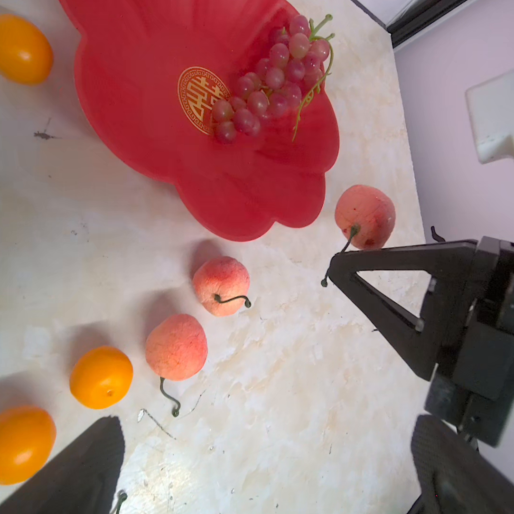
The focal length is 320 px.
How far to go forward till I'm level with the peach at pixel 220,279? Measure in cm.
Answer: 13.9 centimeters
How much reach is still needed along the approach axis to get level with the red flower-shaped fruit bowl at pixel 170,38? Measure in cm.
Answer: 25.5 centimeters
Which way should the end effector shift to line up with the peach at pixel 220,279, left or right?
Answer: left
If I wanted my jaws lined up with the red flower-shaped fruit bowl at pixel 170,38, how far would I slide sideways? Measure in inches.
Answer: 3.0 inches left
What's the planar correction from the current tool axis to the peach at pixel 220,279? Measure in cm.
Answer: 2.9 centimeters left, 3.0 centimeters down
